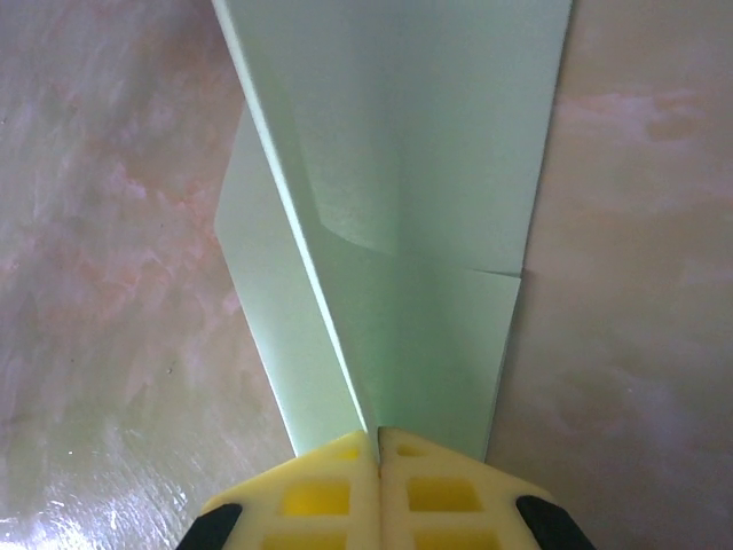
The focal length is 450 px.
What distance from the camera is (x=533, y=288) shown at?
0.285 ft

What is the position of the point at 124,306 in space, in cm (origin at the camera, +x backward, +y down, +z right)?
(-17.3, 1.2, -9.6)

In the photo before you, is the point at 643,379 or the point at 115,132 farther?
the point at 115,132

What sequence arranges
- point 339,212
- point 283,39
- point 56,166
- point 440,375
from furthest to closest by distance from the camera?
point 56,166, point 283,39, point 339,212, point 440,375

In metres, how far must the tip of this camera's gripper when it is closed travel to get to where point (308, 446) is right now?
0.03

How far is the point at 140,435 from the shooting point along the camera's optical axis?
5.98 inches

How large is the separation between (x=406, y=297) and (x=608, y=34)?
67 mm

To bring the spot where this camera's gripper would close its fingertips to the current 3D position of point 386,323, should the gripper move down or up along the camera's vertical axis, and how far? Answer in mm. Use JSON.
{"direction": "up", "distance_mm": 25}

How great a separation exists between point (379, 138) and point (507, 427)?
7.4cm

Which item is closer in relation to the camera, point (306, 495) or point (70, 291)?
point (306, 495)

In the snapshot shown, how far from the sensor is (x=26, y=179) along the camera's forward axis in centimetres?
26.0

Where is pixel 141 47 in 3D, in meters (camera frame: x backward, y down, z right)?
(-0.204, -0.106, -0.106)

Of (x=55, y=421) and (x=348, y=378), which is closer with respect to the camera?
(x=348, y=378)

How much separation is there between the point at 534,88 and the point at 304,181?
0.07 m

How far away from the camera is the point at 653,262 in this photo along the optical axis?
0.08m

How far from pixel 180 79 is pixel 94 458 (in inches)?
5.95

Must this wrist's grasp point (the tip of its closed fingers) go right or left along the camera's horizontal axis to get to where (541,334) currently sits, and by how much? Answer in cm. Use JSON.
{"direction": "right", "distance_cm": 3.1}

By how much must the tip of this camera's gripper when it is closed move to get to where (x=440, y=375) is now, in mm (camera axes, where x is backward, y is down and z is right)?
(-1, -16, 13)

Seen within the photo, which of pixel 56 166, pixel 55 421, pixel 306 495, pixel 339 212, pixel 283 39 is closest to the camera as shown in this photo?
pixel 306 495

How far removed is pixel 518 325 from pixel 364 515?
46 millimetres

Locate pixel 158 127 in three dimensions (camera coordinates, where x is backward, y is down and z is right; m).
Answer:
(-0.181, -0.061, -0.087)

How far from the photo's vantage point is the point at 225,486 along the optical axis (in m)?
0.12

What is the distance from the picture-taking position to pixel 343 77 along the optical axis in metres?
0.12

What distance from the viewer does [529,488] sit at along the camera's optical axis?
0.216 ft

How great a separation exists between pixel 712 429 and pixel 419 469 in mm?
46

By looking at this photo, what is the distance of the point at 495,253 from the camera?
9.2 cm

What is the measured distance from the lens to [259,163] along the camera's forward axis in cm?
14.0
